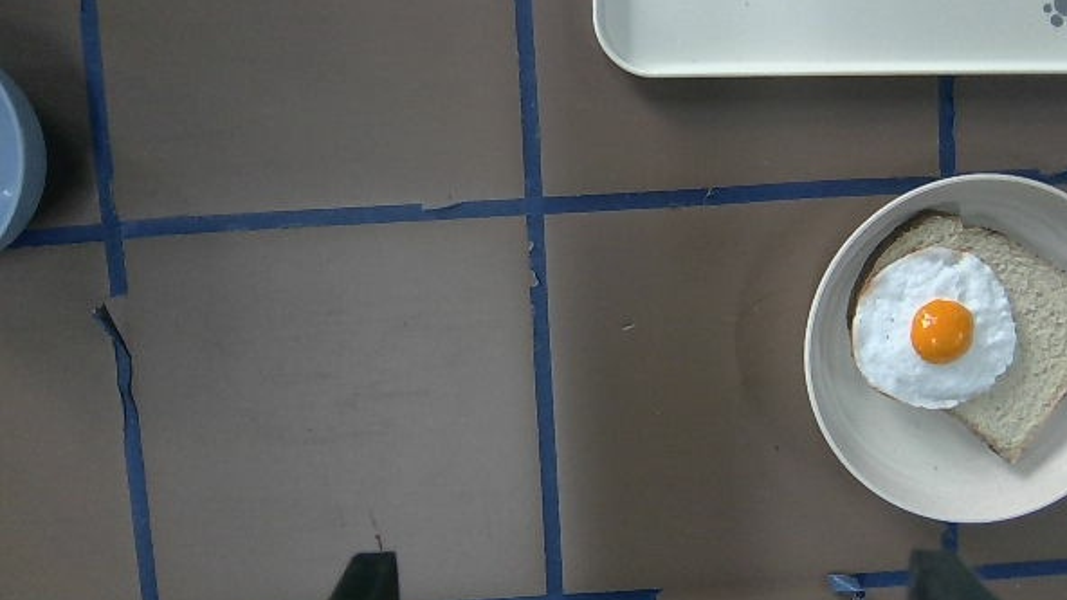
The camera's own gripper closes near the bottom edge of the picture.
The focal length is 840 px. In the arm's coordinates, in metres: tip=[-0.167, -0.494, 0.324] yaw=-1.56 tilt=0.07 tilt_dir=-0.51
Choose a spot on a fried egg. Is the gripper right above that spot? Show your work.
Fried egg: pixel (934, 334)
Going straight down, the gripper lands at: (587, 343)
Offset right in the picture ≈ 0.189 m
Offset up in the picture ≈ 0.006 m
Picture right, in the arm's axes = (cos(yaw), sin(yaw)) = (cos(-1.56), sin(-1.56)) = (0.011, -1.000)
Picture up, in the arm's axes = (-sin(yaw), cos(yaw)) = (1.000, 0.011)
Move = offset right × picture right + offset up × picture up = 0.189 × (0.011, -1.000) + 0.006 × (1.000, 0.011) = (0.008, -0.189) m
New position = tip + move = (-0.167, -0.494) + (0.008, -0.189) = (-0.159, -0.683) m
Distance to move = √(0.008² + (-0.189)²) = 0.189 m
Lined up (within 0.02 m)? 0.189 ≥ 0.02, so no
